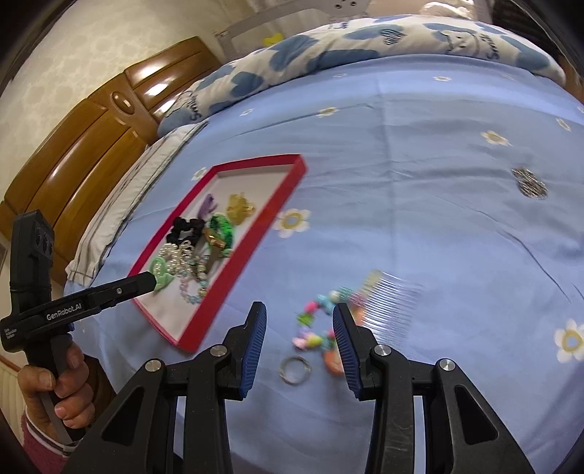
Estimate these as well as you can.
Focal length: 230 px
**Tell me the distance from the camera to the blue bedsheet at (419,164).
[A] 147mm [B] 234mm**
[B]

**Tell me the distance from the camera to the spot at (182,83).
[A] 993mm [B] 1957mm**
[A]

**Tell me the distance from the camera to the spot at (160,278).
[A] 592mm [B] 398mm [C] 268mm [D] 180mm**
[C]

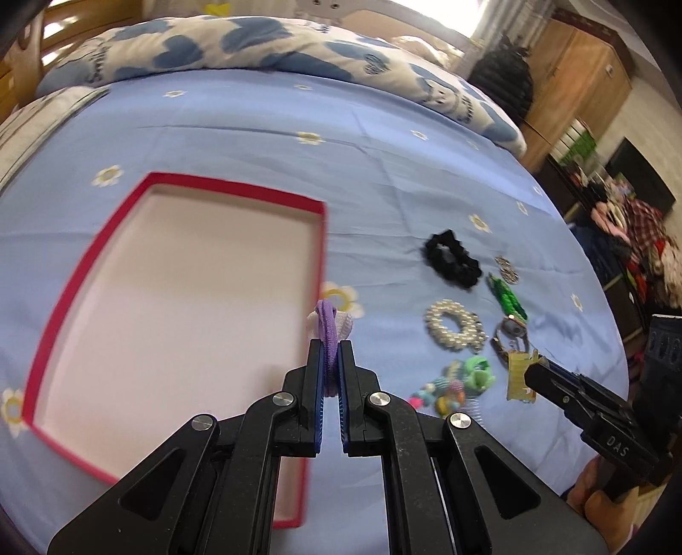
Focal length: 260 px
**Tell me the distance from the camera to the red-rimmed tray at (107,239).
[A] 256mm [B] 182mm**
[B]

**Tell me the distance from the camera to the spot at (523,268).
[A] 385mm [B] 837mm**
[A]

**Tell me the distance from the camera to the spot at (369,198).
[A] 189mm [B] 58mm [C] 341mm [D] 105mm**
[C]

